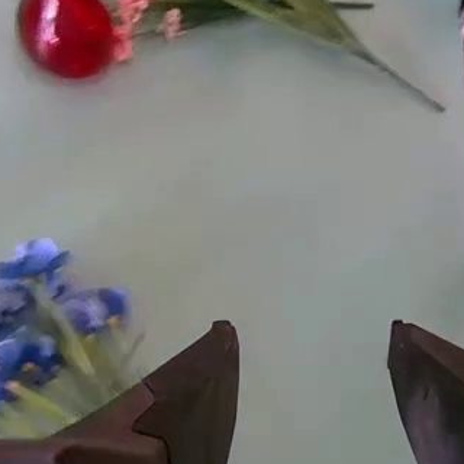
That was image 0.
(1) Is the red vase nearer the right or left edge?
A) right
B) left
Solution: B) left
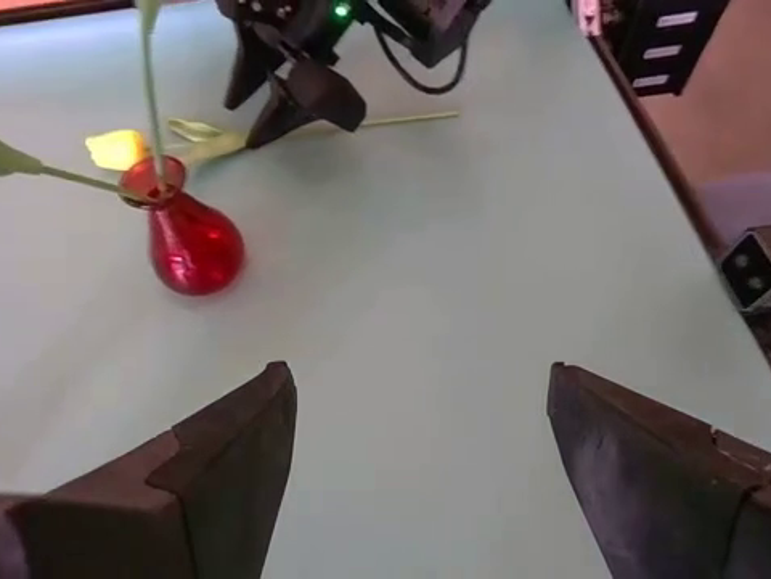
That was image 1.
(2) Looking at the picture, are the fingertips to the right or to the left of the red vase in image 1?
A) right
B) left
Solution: A) right
